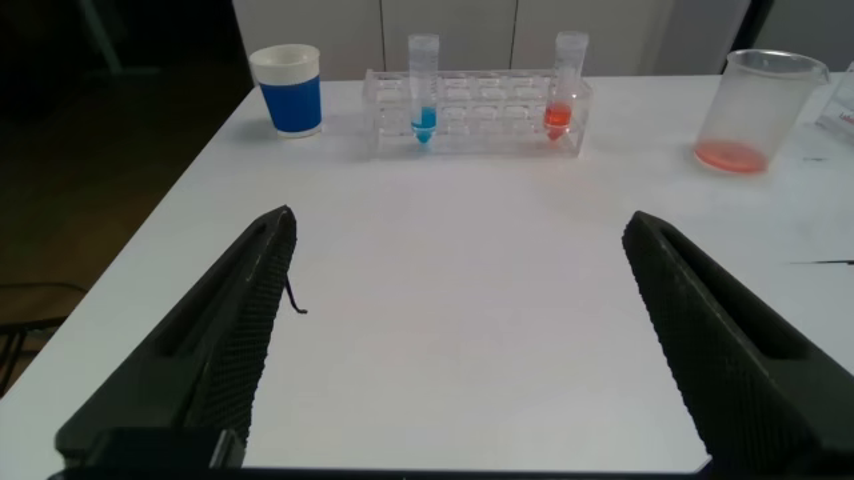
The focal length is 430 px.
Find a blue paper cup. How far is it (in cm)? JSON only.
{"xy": [286, 67], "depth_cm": 46.4}
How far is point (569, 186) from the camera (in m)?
0.434
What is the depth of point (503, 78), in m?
0.486
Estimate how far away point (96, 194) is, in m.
1.856
